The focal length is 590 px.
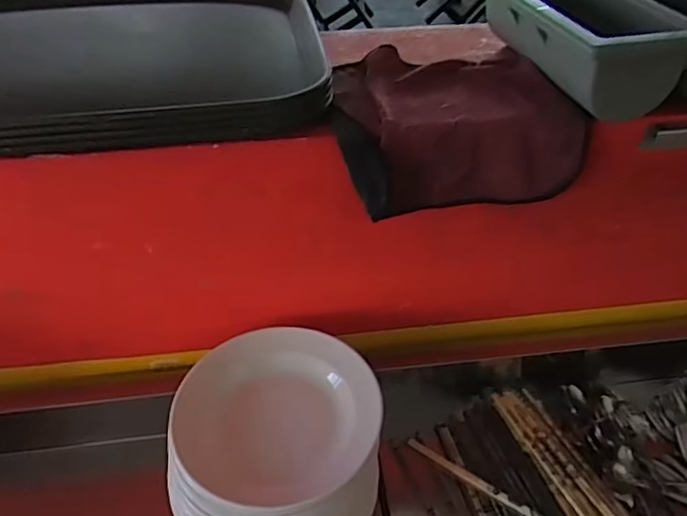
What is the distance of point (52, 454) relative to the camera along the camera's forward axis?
0.810 metres

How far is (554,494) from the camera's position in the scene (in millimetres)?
707

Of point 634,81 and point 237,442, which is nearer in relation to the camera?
point 634,81

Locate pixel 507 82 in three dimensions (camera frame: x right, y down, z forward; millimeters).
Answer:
(181, -193, 656)

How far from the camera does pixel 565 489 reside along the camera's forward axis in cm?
71.3

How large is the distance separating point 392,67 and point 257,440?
44.3 cm

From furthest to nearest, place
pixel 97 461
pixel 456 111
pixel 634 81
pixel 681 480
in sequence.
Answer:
pixel 97 461 → pixel 681 480 → pixel 456 111 → pixel 634 81

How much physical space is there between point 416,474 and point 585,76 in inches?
20.14

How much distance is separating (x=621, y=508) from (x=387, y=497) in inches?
10.93

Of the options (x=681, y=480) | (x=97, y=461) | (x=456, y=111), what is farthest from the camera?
(x=97, y=461)

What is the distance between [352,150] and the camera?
1.943 ft

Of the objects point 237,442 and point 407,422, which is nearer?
point 237,442

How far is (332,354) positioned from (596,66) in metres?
0.393

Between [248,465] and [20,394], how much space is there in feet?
1.155

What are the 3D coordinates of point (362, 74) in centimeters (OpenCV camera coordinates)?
(2.2, -21.1, 68.2)

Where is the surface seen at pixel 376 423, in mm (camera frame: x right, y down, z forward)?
(35, 177, 634)

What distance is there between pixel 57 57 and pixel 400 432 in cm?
73.1

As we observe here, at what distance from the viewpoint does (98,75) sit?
2.968 feet

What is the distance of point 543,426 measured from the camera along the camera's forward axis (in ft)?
2.550

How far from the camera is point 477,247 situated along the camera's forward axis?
0.767 metres

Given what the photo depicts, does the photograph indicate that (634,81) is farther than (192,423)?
No

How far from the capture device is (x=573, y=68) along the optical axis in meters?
0.577

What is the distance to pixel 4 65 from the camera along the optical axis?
83.1cm
